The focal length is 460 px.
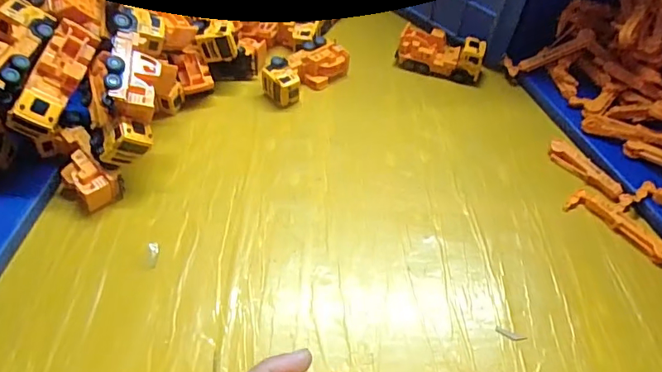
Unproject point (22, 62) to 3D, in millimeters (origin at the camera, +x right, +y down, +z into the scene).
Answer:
(-262, -105, 395)

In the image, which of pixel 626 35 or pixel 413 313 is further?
pixel 626 35

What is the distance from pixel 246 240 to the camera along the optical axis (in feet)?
1.406

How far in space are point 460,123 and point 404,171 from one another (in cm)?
10.0

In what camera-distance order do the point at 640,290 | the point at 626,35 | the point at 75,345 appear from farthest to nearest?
the point at 626,35 > the point at 640,290 > the point at 75,345

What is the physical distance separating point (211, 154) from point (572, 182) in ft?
1.248

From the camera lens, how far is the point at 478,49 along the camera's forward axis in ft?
1.814

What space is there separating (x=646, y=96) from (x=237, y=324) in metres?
0.510

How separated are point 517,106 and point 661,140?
14.9 centimetres

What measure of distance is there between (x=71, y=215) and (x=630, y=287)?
0.518 meters

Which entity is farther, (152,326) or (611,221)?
(611,221)

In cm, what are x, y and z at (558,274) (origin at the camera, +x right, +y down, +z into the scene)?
(20.6, 8.1, 42.1)

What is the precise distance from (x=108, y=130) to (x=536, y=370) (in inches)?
16.33

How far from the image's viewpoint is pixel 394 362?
0.367 m

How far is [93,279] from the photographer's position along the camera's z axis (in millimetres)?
400

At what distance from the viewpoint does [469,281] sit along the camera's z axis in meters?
0.409

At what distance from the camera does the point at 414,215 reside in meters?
0.452

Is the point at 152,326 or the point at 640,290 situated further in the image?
the point at 640,290

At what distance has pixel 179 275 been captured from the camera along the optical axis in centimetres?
40.2

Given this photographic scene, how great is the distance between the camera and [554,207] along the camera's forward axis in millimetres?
467

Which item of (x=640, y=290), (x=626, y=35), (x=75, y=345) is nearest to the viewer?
(x=75, y=345)

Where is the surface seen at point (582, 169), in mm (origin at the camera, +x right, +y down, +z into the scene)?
(267, -18, 491)

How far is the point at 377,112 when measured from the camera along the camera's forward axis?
0.534 meters
